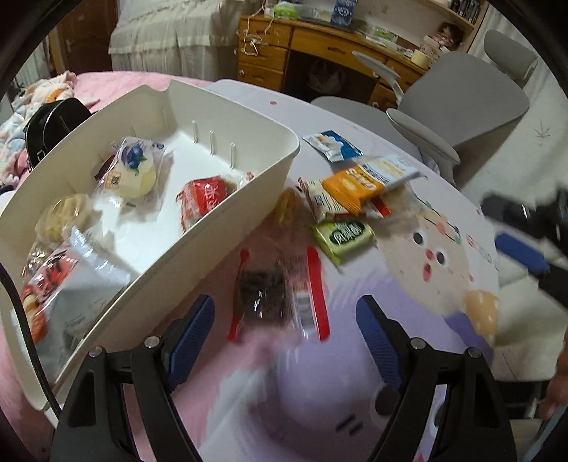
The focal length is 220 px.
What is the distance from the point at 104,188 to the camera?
0.167 m

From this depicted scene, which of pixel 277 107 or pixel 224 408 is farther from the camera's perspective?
pixel 277 107

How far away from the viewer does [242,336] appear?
0.169m

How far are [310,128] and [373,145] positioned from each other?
0.351ft

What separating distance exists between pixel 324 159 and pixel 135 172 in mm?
232

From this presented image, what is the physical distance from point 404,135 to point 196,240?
1.468 ft

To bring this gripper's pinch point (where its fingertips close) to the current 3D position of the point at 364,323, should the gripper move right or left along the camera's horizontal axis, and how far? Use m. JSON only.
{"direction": "right", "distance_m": 0.041}

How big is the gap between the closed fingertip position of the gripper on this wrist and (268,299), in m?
0.046

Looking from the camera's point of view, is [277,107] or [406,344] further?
[277,107]

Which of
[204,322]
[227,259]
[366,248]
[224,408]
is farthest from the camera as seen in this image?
[366,248]

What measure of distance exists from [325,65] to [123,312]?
5.239 ft

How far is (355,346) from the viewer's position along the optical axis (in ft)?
0.578

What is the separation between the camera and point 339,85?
1157 millimetres

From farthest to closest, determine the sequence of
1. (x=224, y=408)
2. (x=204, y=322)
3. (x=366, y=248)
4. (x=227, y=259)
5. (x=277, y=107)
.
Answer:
(x=277, y=107) → (x=366, y=248) → (x=227, y=259) → (x=224, y=408) → (x=204, y=322)

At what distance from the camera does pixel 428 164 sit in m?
0.608

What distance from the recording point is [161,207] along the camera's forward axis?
8.26 inches

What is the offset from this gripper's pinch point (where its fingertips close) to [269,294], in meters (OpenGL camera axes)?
(-0.010, -0.008, -0.044)

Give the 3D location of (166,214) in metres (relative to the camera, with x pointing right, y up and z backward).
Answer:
(-0.123, 0.028, -0.207)

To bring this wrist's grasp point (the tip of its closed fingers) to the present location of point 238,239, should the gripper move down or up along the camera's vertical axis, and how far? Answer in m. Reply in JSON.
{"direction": "up", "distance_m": 0.036}

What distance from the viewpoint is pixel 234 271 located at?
19.1 centimetres

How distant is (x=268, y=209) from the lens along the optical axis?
200 millimetres

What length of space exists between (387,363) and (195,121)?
11.65 inches

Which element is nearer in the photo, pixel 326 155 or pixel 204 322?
pixel 204 322

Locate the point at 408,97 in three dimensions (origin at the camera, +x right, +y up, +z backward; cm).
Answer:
(49.8, 57.1, -62.2)

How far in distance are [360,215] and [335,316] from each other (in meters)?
0.100

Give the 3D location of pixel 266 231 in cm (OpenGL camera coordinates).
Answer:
(-1.6, 0.9, -21.2)

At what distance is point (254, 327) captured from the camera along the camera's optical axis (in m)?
0.173
